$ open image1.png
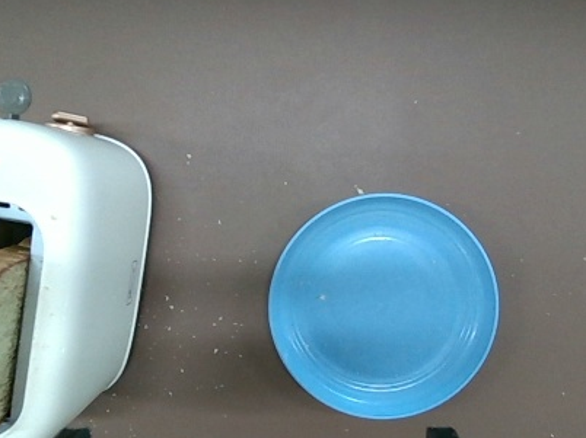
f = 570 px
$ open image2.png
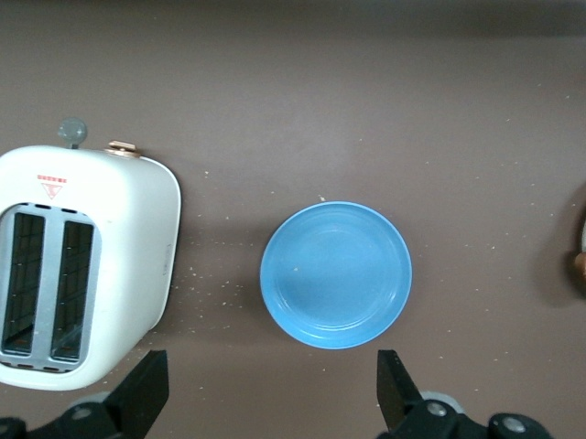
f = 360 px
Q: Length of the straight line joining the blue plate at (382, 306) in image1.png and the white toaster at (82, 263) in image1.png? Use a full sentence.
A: As the crow flies, the blue plate at (382, 306) in image1.png to the white toaster at (82, 263) in image1.png is 26.3 cm.
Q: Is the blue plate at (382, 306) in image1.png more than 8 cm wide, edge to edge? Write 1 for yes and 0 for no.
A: 1
